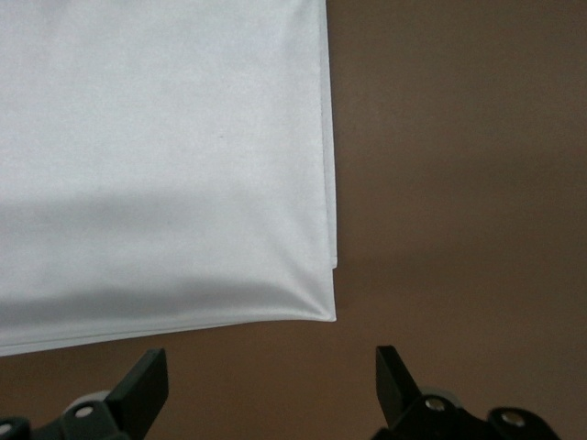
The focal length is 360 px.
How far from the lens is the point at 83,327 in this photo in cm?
27.6

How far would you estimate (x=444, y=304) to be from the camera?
1.089 feet

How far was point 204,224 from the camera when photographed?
0.278m

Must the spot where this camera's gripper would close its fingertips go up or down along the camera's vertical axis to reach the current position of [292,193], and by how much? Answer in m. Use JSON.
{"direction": "up", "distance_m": 0.082}

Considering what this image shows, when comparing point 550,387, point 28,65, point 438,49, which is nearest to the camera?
point 28,65

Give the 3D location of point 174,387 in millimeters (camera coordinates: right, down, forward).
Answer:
(-105, 144, 306)

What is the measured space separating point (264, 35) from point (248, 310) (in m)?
0.214

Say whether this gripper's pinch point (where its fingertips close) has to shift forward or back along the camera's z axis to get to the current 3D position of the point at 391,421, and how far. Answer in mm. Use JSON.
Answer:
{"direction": "back", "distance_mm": 40}

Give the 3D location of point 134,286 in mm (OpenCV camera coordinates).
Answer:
(-126, 51, 276)

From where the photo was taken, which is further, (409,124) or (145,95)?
(409,124)

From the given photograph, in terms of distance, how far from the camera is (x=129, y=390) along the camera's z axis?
0.379 feet

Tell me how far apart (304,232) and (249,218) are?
0.146 ft

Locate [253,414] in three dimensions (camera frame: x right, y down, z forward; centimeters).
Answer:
(-3.8, 17.7, 32.3)

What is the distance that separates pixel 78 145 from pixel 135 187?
49 millimetres

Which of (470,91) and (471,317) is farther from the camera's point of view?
(471,317)

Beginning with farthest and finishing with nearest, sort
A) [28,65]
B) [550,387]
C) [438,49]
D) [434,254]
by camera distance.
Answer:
[550,387] > [434,254] > [438,49] > [28,65]

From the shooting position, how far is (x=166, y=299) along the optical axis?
281 mm

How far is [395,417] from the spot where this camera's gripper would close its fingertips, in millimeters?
64

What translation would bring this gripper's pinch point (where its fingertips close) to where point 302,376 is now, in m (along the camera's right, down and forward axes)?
(0.017, 0.082, 0.159)

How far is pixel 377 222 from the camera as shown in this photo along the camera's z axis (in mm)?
308

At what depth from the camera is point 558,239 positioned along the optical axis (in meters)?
0.338

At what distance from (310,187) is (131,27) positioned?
0.563 ft

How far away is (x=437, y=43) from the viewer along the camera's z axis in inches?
11.36

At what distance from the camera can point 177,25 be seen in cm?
25.2

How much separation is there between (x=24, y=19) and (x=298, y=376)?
0.344 meters

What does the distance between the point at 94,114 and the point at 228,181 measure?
0.351 ft

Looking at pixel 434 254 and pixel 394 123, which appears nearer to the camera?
pixel 394 123
